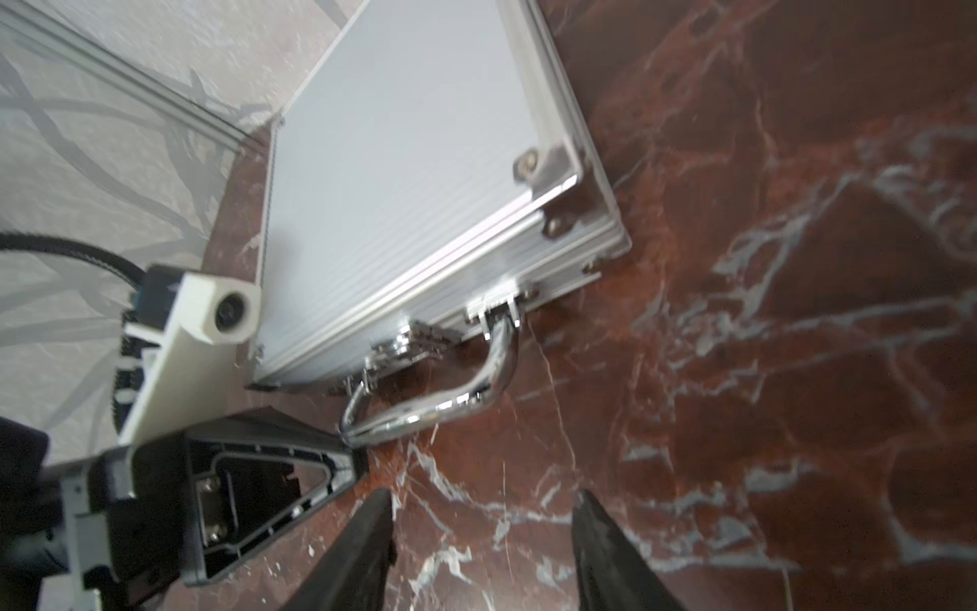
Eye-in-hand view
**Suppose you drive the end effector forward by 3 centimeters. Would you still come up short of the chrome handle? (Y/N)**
Y.

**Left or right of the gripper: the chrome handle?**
Left.

